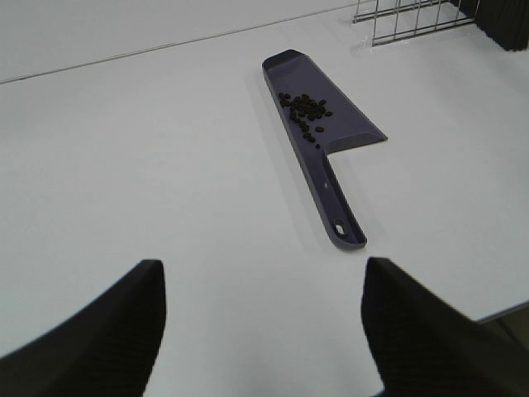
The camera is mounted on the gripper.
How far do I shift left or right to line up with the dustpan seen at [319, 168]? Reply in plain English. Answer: Seen from the wrist camera, the dustpan seen at [319, 168] is offset from the fingertips by 2.9 inches to the right.
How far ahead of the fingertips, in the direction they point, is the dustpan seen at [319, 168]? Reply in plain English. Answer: Counting only the direction the gripper points, the dustpan seen at [319, 168] is ahead of the jaw tips by 14.2 inches.
